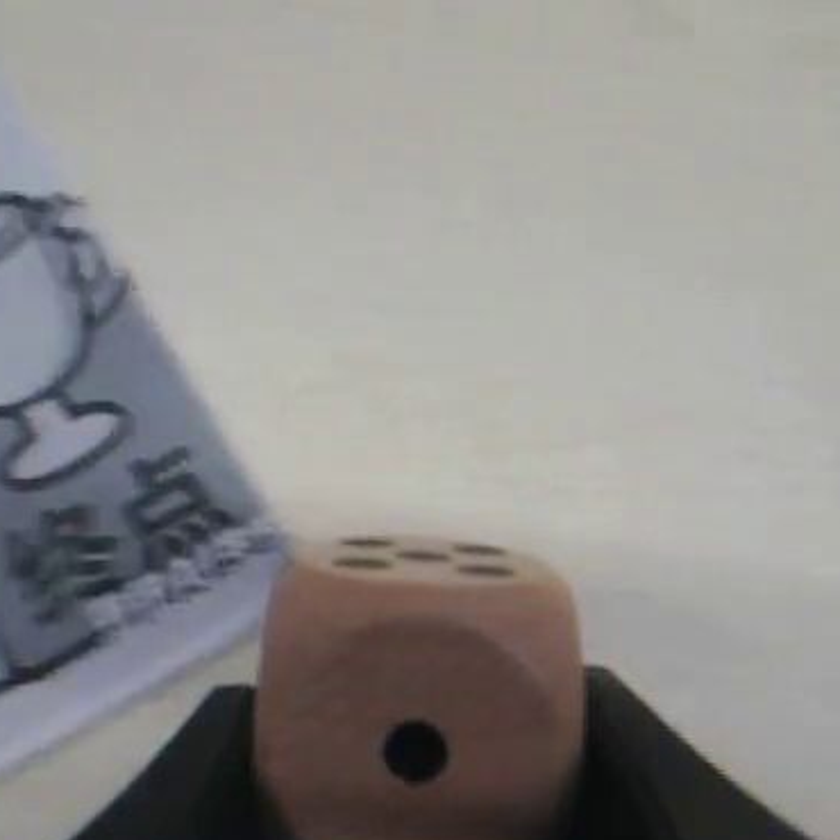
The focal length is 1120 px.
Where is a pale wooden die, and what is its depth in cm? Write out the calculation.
Pixel: (421, 686)
Endpoints: (255, 719), (582, 719)
Apparent span = 582 − 255 = 327 px
Real span ≈ 3.0 cm
Depth = focal length × real span / apparent span = 1120 × 3.0 / 327 = 10.3 cm
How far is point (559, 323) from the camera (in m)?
0.175
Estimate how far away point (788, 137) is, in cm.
17.8
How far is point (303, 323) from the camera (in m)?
0.175
